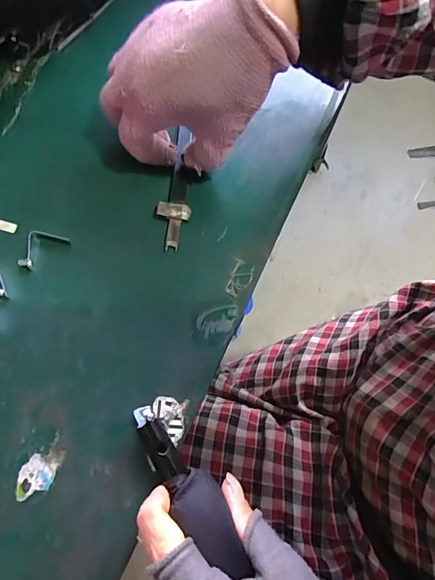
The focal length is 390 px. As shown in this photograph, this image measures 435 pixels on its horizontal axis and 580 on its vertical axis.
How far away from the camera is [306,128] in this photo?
0.334 metres

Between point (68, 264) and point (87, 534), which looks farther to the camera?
point (68, 264)

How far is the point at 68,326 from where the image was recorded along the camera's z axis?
26.2 centimetres

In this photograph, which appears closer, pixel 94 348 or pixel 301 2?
pixel 301 2

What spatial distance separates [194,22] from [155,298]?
172mm

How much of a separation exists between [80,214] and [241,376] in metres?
0.248

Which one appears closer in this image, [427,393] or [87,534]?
[87,534]

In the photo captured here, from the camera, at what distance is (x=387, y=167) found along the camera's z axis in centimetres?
119.8

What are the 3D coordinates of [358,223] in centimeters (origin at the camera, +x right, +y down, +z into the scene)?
(41.5, -19.6, 113.4)

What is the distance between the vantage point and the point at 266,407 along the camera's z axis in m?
0.398

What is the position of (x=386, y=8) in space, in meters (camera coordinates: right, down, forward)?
(0.086, -0.143, 0.196)

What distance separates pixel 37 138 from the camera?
0.320 meters

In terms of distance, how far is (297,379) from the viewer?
38.6cm

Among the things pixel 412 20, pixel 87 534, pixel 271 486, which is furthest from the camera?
pixel 271 486

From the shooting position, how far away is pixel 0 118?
32.5cm

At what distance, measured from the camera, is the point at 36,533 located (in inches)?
8.87

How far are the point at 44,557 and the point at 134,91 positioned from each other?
28.4 centimetres

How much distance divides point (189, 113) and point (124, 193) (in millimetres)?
89

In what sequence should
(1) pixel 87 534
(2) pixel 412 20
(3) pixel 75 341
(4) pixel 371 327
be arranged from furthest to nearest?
1. (4) pixel 371 327
2. (3) pixel 75 341
3. (1) pixel 87 534
4. (2) pixel 412 20

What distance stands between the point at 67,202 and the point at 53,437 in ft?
0.562

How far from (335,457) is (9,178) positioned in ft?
1.190

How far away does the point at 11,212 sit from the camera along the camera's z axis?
29.3 centimetres

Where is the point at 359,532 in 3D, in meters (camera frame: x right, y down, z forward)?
(0.116, 0.198, 0.315)
